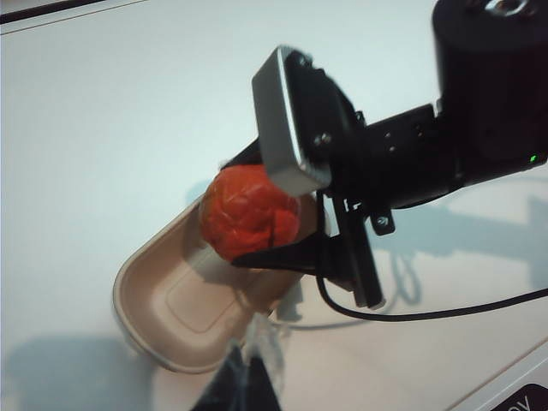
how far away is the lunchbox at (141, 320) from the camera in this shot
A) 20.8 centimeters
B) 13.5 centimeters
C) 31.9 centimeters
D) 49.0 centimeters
C
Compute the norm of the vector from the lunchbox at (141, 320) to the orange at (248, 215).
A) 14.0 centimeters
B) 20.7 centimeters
A
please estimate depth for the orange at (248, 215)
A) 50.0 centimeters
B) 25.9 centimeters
B
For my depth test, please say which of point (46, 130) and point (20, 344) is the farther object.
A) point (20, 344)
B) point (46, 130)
B
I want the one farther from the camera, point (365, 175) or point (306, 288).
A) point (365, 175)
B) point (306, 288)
B
